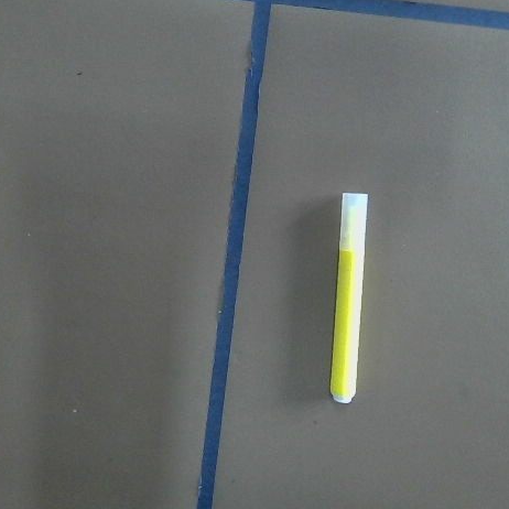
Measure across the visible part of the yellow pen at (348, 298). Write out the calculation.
Physical size ≈ 13.2 cm
Opposite edges: (342, 402), (355, 193)
Size in pixels = √((355 - 342)² + (402 - 193)²) = 209 px
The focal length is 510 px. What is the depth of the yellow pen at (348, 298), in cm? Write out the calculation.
Distance = focal length × physical size / size in pixels = 510 × 13.2 / 209 = 32.2 cm
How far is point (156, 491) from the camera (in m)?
0.340
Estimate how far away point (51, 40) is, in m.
0.317
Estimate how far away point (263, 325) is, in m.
0.329
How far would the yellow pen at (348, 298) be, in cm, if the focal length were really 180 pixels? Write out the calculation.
Distance = focal length × physical size / size in pixels = 180 × 13.2 / 209 = 11.4 cm
